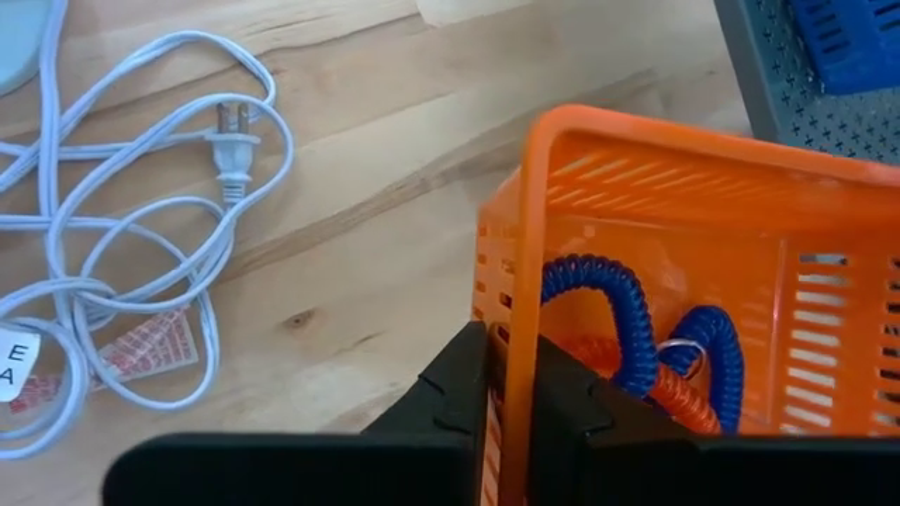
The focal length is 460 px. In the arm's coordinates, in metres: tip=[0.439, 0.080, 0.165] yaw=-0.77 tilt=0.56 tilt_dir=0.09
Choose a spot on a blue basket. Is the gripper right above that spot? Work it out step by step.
Blue basket: pixel (848, 27)
Spot straight below the gripper: (359, 307)
Gap right in the picture ≈ 0.194 m
Gap up in the picture ≈ 0.130 m
Picture right, in the arm's axes = (cos(yaw), sin(yaw)) = (cos(-0.77), sin(-0.77)) = (0.718, -0.696)
Picture up, in the arm's axes = (-sin(yaw), cos(yaw)) = (0.696, 0.718)
Move = gap right × picture right + gap up × picture up = 0.194 × (0.718, -0.696) + 0.130 × (0.696, 0.718) = (0.230, -0.042) m
Target = tip + move = (0.439, 0.080) + (0.230, -0.042) = (0.669, 0.038) m
Distance to move = √(0.230² + (-0.042)²) = 0.234 m
Lined up (within 0.02 m)? 0.234 ≥ 0.02, so no
